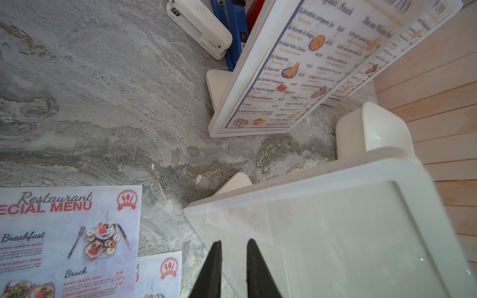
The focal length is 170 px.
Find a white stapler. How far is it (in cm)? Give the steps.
Position in the image: (199, 25)
Edge pixels: (189, 35), (211, 12)
Span in pixels = sqrt((211 - 189)^2 + (35 - 12)^2) = 32 px
True span: about 4.6 cm
Depth = focal length * true span / span in pixels = 170 * 4.6 / 32 = 24.4 cm
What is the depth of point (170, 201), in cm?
21.4
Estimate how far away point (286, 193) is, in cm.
10.7
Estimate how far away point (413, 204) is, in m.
0.070
